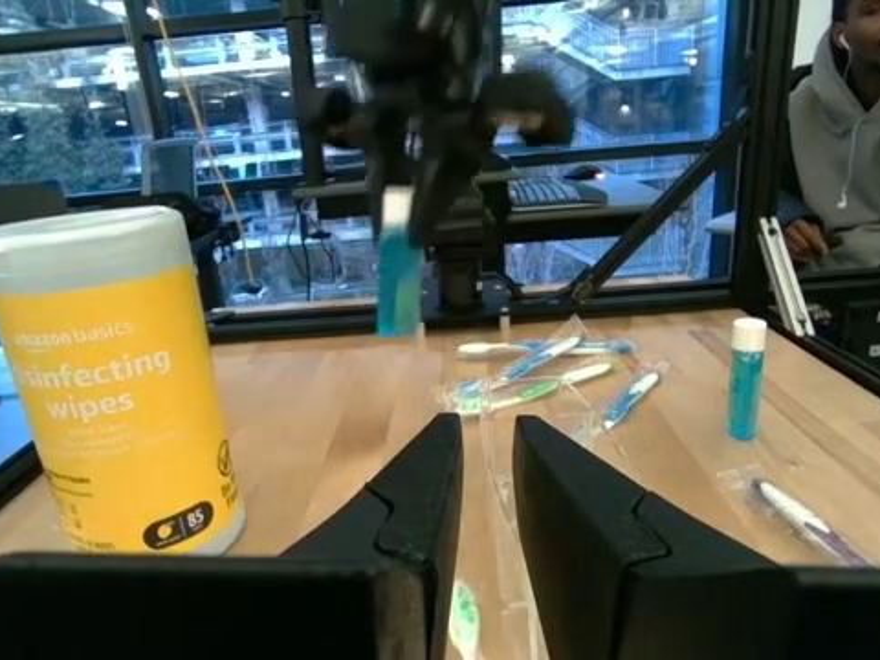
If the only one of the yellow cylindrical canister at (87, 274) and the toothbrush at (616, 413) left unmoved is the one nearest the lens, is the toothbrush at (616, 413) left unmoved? No
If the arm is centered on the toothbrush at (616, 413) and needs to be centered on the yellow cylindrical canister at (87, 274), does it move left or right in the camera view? Left
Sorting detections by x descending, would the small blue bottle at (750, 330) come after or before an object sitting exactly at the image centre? Before
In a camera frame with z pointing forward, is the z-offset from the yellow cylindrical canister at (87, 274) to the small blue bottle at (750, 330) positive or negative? Positive
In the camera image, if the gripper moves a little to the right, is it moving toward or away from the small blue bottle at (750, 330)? Toward
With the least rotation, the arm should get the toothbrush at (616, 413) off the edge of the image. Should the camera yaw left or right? Left
